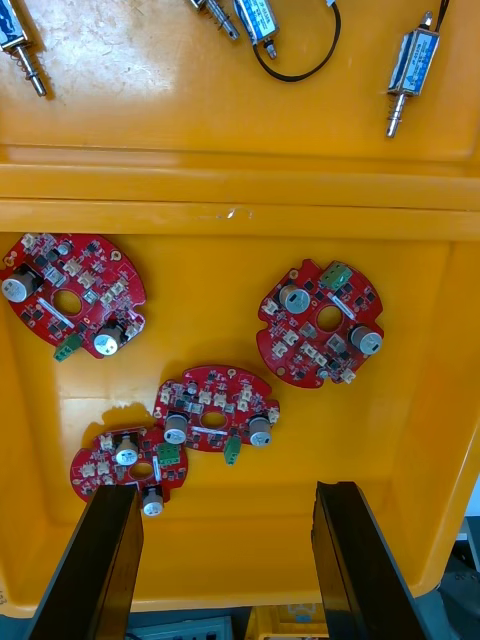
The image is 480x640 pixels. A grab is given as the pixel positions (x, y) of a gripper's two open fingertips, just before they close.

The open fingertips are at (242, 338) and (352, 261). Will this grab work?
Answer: Yes

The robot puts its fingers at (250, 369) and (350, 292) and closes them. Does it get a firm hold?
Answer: No

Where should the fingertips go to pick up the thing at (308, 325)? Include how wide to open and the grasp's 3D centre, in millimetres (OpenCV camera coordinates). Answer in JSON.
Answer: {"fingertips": [[244, 342], [353, 263]], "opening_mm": 90, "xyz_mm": [45, -4, 266]}

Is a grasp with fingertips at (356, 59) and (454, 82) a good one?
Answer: Yes

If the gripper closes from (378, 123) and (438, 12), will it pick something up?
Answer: No

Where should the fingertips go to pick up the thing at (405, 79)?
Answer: [[371, 81], [430, 94]]

